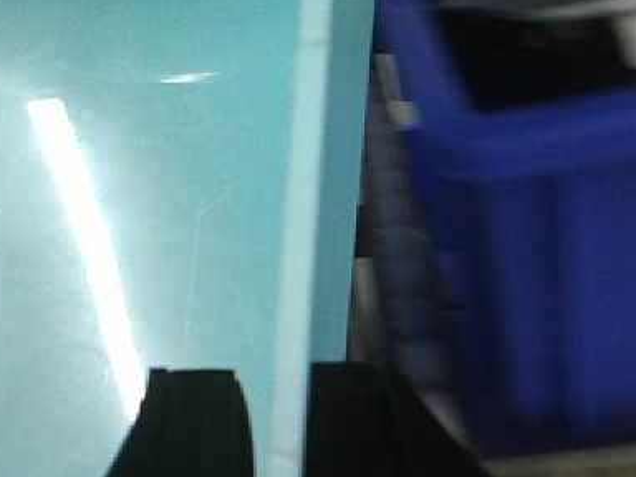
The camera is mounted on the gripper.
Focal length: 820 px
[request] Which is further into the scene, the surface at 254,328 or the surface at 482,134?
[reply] surface at 482,134
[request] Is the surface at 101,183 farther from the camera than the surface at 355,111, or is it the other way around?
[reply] surface at 101,183
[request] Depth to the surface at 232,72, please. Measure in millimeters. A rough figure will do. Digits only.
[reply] 223
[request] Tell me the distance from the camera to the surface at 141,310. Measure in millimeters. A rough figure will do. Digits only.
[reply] 211
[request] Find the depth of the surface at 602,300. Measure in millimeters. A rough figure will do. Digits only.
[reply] 328
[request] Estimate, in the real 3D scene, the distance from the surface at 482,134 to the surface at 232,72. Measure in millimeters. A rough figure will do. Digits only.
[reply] 86
